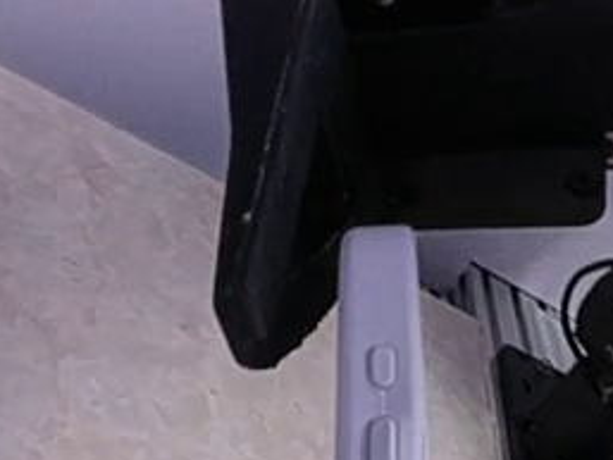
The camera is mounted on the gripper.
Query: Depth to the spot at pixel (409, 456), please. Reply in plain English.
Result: The range from the camera to the spot at pixel (409, 456) is 3.9 in.
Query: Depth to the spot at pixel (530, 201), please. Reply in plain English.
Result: The range from the camera to the spot at pixel (530, 201) is 6.9 in.
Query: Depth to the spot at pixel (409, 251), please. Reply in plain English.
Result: The range from the camera to the spot at pixel (409, 251) is 4.9 in.
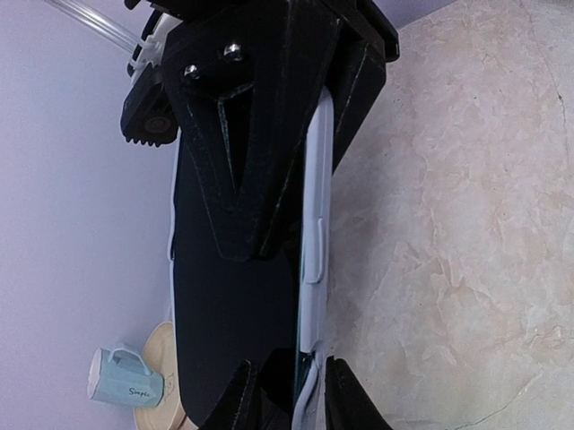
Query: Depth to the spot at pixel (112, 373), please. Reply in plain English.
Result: The range from the camera to the spot at pixel (112, 373) is 14.5 in.
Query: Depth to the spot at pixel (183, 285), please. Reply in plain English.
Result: The range from the camera to the spot at pixel (183, 285) is 4.9 in.
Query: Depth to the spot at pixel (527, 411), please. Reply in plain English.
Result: The range from the camera to the spot at pixel (527, 411) is 4.8 in.
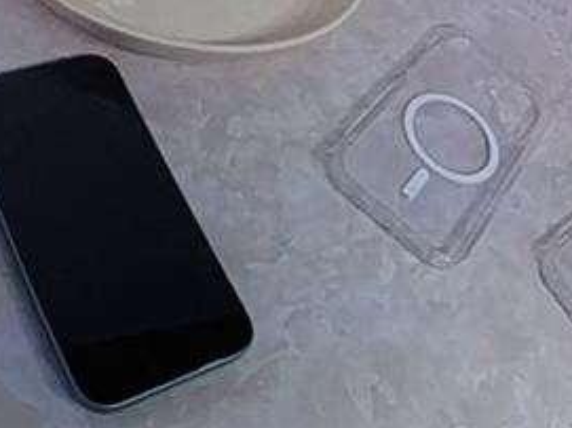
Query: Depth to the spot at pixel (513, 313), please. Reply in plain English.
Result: The range from the camera to the spot at pixel (513, 313) is 13.0 in.
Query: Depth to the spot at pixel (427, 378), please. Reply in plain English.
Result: The range from the camera to the spot at pixel (427, 378) is 11.7 in.
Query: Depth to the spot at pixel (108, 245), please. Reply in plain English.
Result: The range from the camera to the spot at pixel (108, 245) is 10.6 in.
